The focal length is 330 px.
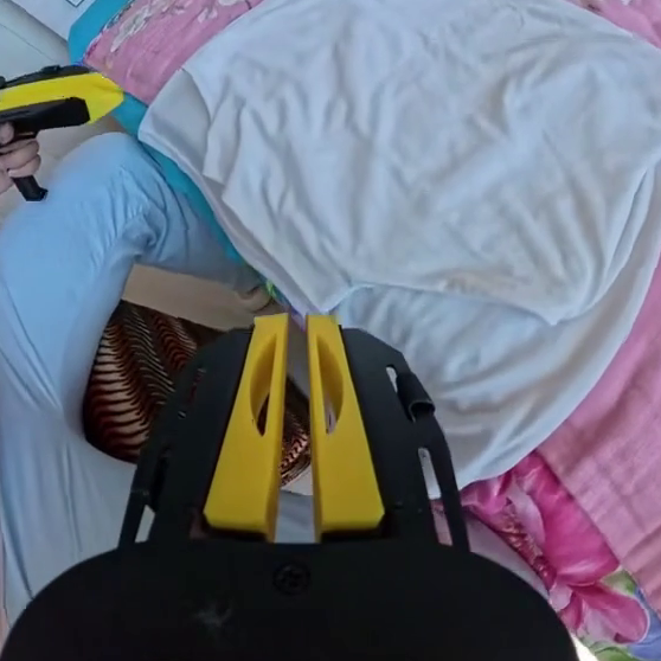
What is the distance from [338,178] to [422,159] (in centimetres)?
6.2

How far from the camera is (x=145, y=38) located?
1.250 ft

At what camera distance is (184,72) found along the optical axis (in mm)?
311

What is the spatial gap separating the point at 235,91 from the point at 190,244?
24.9 cm

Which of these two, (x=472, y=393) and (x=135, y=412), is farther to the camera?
(x=135, y=412)

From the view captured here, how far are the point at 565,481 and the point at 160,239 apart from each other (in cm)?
51.3

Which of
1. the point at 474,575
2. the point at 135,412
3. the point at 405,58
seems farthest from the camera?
the point at 135,412

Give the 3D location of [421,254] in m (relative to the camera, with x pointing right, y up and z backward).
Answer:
(0.057, 0.047, -0.201)

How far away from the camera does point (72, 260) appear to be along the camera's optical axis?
314 mm

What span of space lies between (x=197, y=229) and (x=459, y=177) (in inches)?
15.14

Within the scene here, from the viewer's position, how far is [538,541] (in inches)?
7.20

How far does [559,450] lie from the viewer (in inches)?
6.67

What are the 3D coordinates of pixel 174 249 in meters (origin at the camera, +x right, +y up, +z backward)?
(-0.231, 0.121, -0.450)

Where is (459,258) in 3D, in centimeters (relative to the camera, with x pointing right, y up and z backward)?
(7.8, 4.2, -19.0)

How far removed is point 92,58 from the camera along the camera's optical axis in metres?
0.47

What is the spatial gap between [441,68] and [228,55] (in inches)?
9.47

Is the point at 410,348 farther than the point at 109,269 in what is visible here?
No

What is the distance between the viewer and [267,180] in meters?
0.25

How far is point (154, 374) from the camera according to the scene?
42.0 cm

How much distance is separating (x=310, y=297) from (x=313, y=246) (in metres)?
0.04

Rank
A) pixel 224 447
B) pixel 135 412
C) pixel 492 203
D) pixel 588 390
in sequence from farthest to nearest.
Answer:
pixel 135 412, pixel 492 203, pixel 588 390, pixel 224 447

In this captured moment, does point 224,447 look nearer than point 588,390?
Yes

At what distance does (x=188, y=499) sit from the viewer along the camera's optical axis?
0.06m
